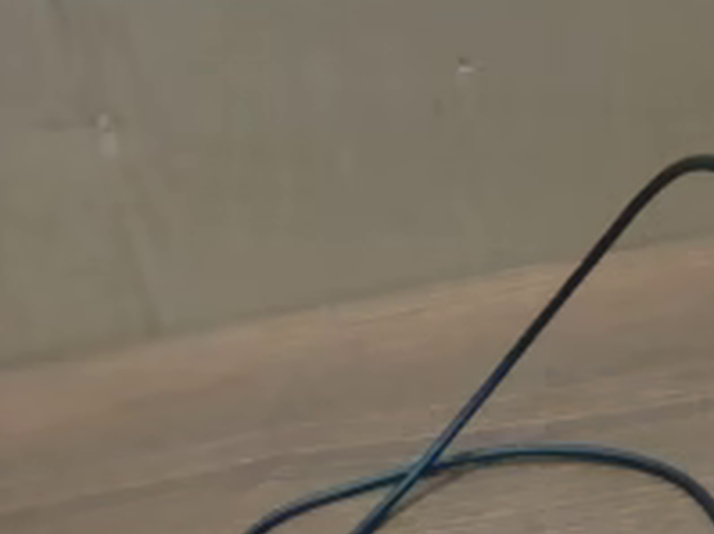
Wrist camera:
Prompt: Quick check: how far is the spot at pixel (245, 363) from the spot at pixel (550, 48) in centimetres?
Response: They're about 22.2 cm apart.

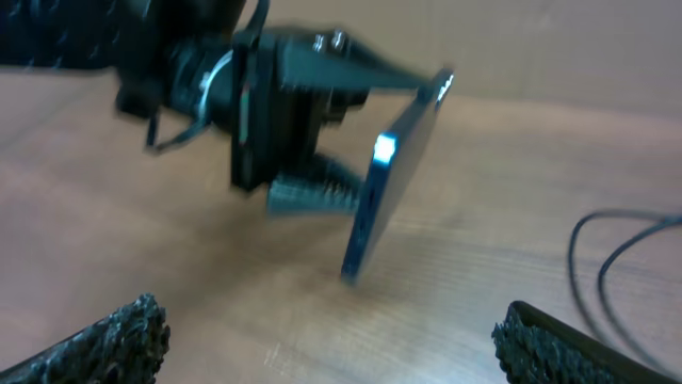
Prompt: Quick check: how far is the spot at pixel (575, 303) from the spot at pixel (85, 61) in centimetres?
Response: They're about 41.8 cm apart.

